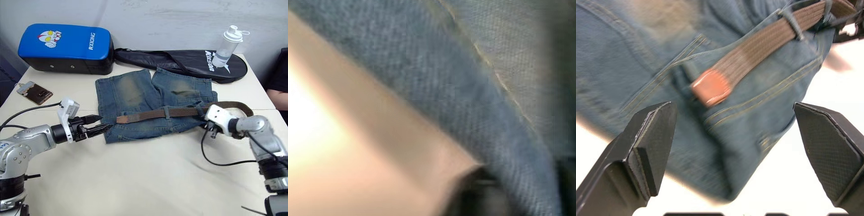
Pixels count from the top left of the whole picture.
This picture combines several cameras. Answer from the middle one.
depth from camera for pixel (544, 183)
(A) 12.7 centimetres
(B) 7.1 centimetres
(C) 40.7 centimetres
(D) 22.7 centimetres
(B)
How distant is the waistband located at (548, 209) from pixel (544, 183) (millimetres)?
5 millimetres.
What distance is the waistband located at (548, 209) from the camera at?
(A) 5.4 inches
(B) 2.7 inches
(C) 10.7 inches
(B)
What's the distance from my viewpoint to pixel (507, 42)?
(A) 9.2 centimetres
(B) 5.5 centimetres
(A)
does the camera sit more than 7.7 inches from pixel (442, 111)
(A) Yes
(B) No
(B)
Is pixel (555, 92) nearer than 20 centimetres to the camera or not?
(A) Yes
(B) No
(A)
